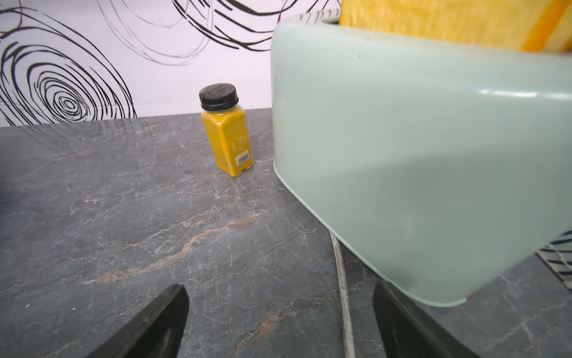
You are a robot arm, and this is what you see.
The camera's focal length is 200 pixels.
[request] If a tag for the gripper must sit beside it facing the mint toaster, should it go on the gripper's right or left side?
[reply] right
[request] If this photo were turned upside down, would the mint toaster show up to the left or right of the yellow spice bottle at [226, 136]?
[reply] left
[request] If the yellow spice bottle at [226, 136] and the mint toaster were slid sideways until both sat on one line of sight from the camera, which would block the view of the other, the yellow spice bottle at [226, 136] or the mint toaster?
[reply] the mint toaster
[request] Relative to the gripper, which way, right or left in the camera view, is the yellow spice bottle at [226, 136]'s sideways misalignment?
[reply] left
